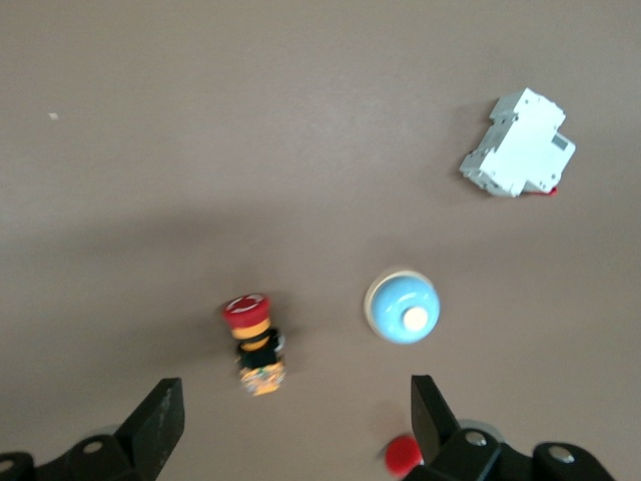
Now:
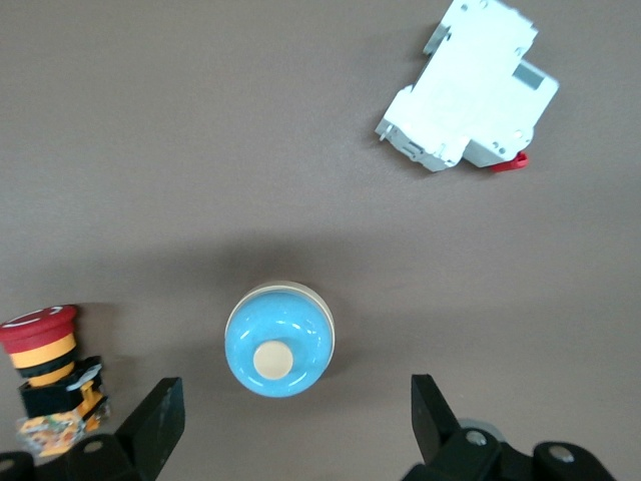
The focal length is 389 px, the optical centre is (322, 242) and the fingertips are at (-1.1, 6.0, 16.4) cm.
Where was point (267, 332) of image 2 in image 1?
[409, 302]
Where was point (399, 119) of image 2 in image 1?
[487, 168]
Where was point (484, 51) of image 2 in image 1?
[536, 127]
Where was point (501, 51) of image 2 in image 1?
[546, 127]
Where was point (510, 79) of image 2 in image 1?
[549, 144]
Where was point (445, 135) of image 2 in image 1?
[514, 178]
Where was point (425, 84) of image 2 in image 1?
[503, 148]
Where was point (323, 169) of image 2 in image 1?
[425, 192]
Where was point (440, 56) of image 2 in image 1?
[512, 131]
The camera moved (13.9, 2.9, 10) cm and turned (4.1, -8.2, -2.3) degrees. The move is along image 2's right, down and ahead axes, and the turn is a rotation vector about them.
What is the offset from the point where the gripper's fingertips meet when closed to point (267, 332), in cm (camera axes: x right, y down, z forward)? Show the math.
In image 1: (409, 302)
Lens distortion: small
Corrected for the turn = (409, 302) rotated by (-4.1, 8.2, 2.3) degrees = (468, 339)
Shift in x = 468 - 267 = 201 px
Pixels from centre = 468 - 322 = 146 px
Depth = (focal length * move right - pixels from centre * move ahead) / shift = (389 * 13.9 - 146 * 10) / 201 = (5407.1 - 1460) / 201 = 3947.1 / 201 = 19.6 cm
Right of the camera = (x - centre x) * depth / focal length = (267 - 322) * 19.6 / 389 = -2.8 cm
Down from the camera = (y - centre y) * depth / focal length = (332 - 242) * 19.6 / 389 = 4.5 cm
From the fingertips = (right, down, depth) - fingertips = (-2.8, 4.5, 19.6) - (-1.1, 6.0, 16.4) = (-1.7, -1.5, 3.2) cm
Between the fingers? no
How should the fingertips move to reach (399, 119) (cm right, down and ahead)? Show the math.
In image 1: (487, 168)
Lens distortion: small
Corrected for the turn = (487, 168) rotated by (-4.1, 8.2, 2.3) degrees = (558, 200)
Shift in x = 558 - 399 = 159 px
Pixels from centre = 558 - 322 = 236 px
Depth = (focal length * move right - pixels from centre * move ahead) / shift = (389 * 13.9 - 236 * 10) / 159 = (5407.1 - 2360) / 159 = 3047.1 / 159 = 19.2 cm
Right of the camera = (x - centre x) * depth / focal length = (399 - 322) * 19.2 / 389 = 3.8 cm
Down from the camera = (y - centre y) * depth / focal length = (119 - 242) * 19.2 / 389 = -6.1 cm
From the fingertips = (right, down, depth) - fingertips = (3.8, -6.1, 19.2) - (-1.1, 6.0, 16.4) = (4.9, -12.1, 2.8) cm
Between the fingers? no
